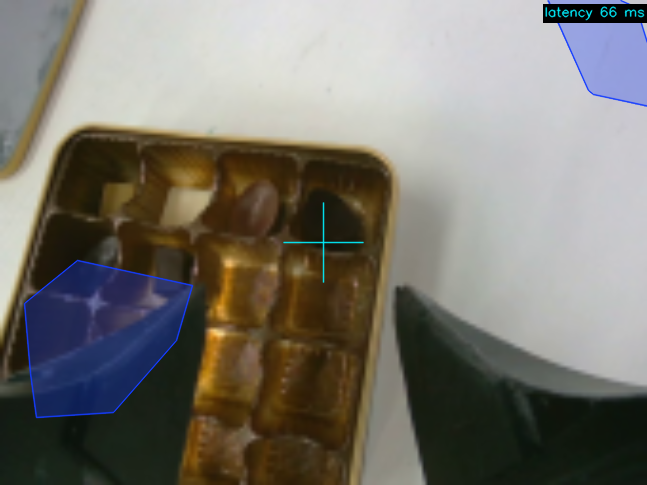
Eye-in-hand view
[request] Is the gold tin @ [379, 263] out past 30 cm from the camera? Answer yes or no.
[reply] No.
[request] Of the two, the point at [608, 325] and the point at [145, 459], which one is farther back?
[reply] The point at [608, 325].
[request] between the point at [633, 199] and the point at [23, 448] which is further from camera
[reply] The point at [633, 199].
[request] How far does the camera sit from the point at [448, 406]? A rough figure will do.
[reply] 10 cm.
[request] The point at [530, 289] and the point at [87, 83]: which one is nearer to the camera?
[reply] The point at [530, 289].
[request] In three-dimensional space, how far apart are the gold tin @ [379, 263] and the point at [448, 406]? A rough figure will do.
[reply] 10 cm.
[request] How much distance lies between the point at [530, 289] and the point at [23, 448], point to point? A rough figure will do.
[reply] 23 cm.
